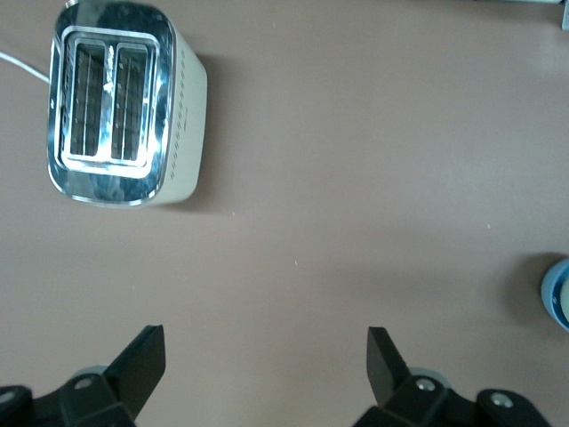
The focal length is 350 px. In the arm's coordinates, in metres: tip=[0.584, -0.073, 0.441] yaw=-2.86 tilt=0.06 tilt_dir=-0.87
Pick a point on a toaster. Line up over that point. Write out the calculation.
Toaster: pixel (129, 82)
Going straight down, the gripper lands at: (288, 244)
Error right in the image ≈ -0.201 m
Error up in the image ≈ 0.233 m
Image right, in the arm's axes = (cos(yaw), sin(yaw)) = (cos(-2.86), sin(-2.86)) = (-0.961, -0.278)
Image up, in the arm's axes = (-sin(yaw), cos(yaw)) = (0.278, -0.961)
Move = error right × image right + error up × image up = -0.201 × (-0.961, -0.278) + 0.233 × (0.278, -0.961) = (0.258, -0.168) m
Target = tip + move = (0.584, -0.073) + (0.258, -0.168) = (0.842, -0.241) m
Length of the move = √(0.258² + (-0.168)²) = 0.308 m
Lined up already (within 0.02 m)? 0.308 ≥ 0.02, so no
